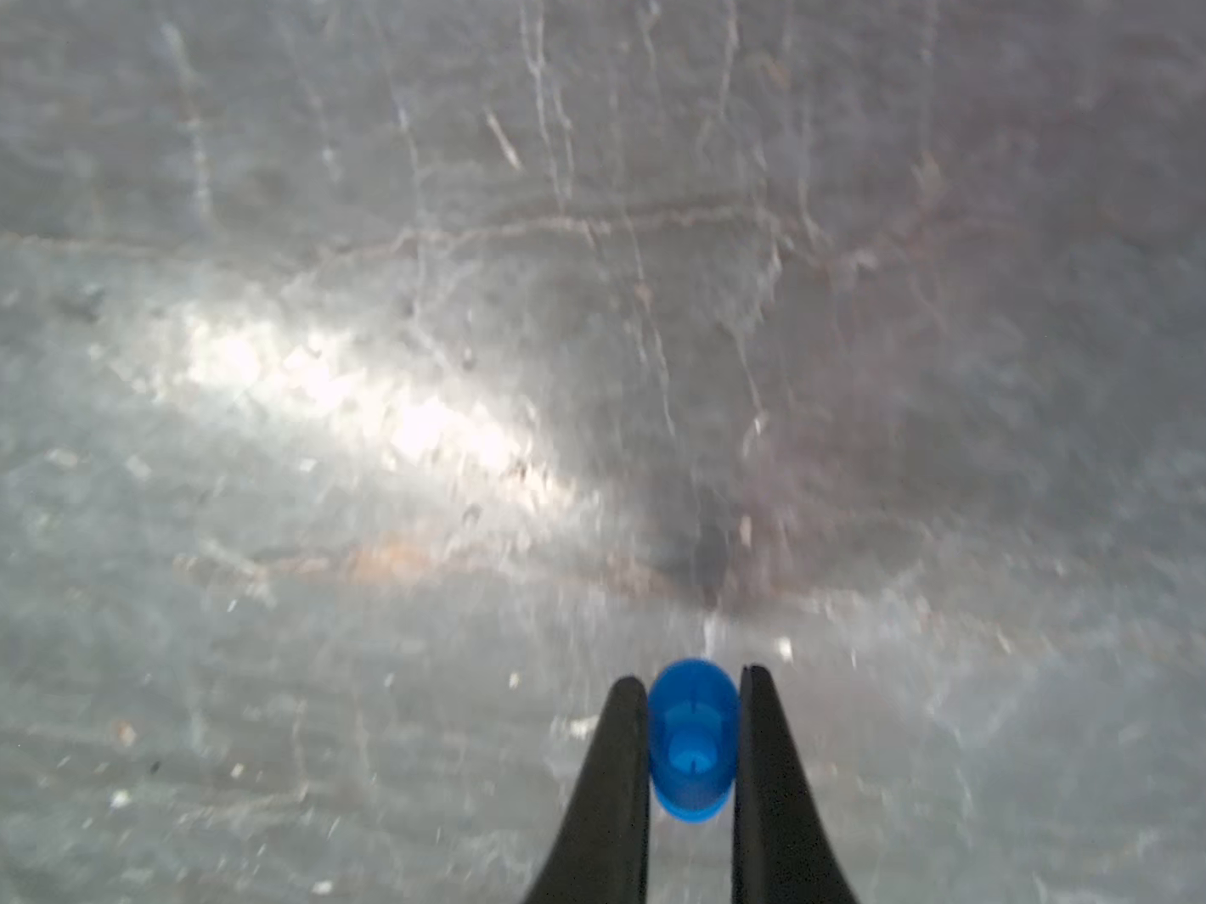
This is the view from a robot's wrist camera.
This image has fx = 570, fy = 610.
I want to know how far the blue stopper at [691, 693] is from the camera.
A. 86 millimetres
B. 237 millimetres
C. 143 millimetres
A
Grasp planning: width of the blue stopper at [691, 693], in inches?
0.5 inches
